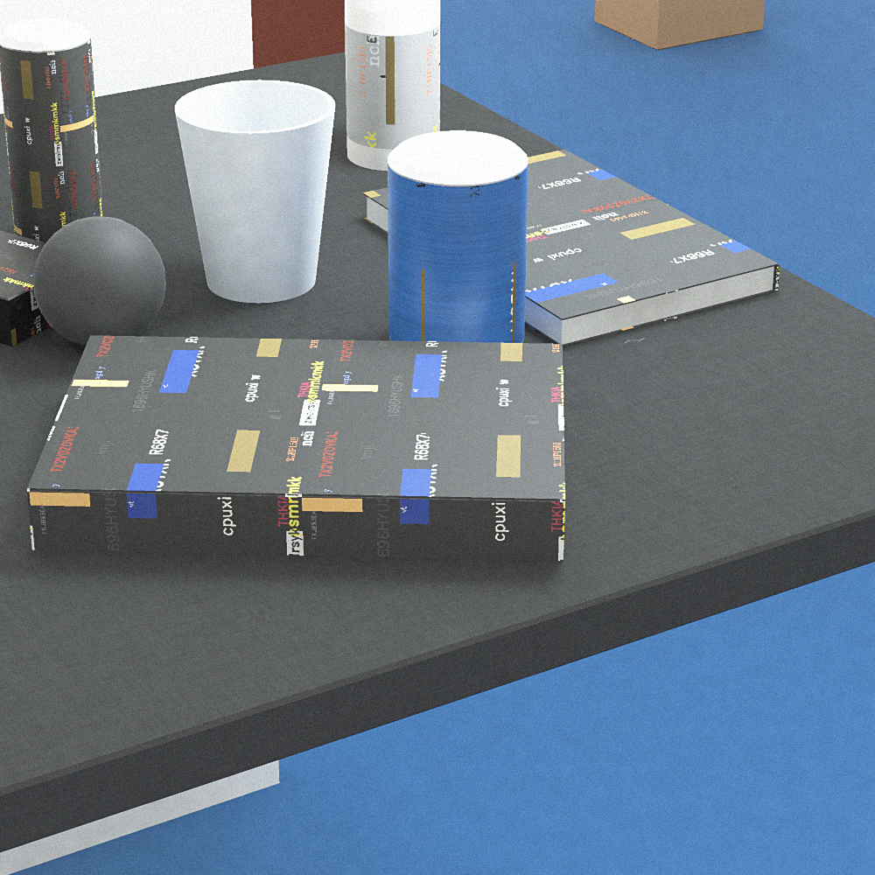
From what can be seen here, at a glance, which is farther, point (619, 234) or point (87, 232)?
point (619, 234)

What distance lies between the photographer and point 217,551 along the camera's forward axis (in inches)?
42.01

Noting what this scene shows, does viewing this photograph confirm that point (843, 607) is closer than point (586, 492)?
No

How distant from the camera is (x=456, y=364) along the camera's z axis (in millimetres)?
1174

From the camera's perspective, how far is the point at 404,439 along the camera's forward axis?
1100 millimetres

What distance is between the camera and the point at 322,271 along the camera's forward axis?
4.463ft

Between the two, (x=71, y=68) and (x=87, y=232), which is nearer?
(x=87, y=232)

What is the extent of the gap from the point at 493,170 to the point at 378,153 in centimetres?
31.5

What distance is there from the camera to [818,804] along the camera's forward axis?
2.27m

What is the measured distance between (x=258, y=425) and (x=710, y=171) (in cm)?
278.0

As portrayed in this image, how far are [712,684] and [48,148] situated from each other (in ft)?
4.27

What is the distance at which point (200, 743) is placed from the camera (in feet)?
3.10

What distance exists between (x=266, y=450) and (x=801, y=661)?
1.50 metres

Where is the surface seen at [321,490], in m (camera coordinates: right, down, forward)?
(-0.053, 0.024, 1.055)

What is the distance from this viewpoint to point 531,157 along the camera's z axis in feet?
4.86

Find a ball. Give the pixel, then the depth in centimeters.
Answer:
[99, 280], 122.2 centimeters

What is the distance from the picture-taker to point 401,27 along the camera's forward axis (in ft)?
4.80

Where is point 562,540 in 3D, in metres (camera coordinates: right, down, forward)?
(0.057, 0.047, 1.057)
